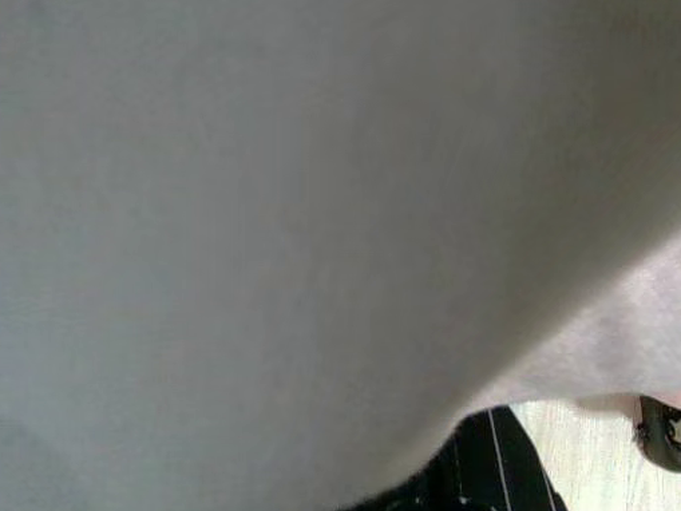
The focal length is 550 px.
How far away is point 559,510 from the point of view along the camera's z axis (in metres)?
0.068

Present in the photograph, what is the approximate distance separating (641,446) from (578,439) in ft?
0.228

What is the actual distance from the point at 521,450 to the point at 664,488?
67.0 centimetres

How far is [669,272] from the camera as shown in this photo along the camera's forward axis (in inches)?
2.59

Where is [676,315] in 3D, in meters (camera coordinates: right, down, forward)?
(0.041, 0.007, 0.065)

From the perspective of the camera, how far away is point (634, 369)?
0.216 feet

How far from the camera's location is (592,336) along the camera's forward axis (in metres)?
0.068

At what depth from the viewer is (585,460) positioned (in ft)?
1.993

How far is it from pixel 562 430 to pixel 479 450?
0.618 m

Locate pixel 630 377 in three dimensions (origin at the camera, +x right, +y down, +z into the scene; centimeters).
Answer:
(3.6, 1.5, 6.6)

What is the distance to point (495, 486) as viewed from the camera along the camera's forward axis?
70 mm

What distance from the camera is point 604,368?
0.067 m

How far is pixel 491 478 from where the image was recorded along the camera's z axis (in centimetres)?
7.0
